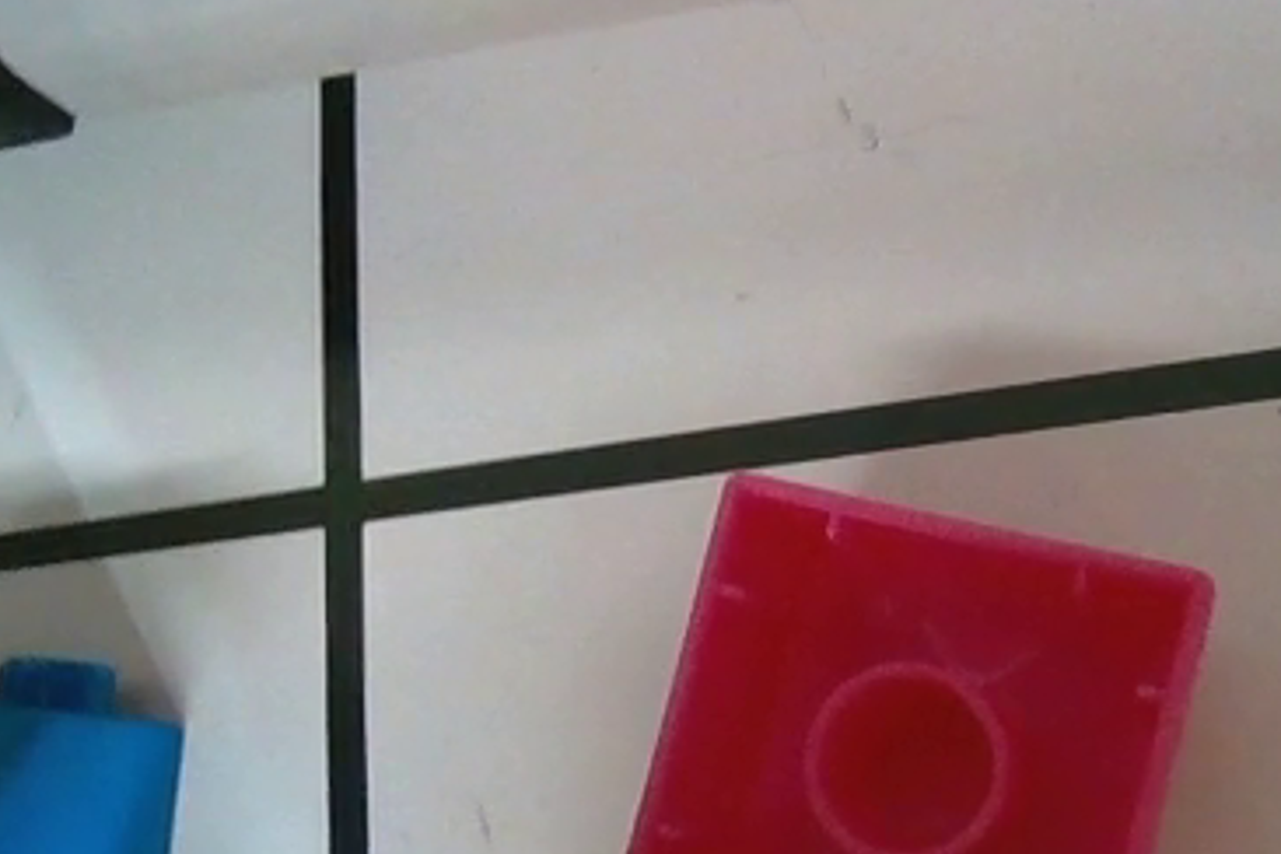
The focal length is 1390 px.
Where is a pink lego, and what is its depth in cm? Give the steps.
Location: (897, 817)
Opposite edges: (669, 712), (1154, 834)
Size in pixels = √((1154 - 669)² + (834 - 712)²) = 500 px
Physical size ≈ 3.1 cm
Distance = focal length · physical size / size in pixels = 1390 · 3.1 / 500 = 8.6 cm
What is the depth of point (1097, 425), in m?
0.109
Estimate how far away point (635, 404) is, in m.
0.120
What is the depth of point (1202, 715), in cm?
10.4
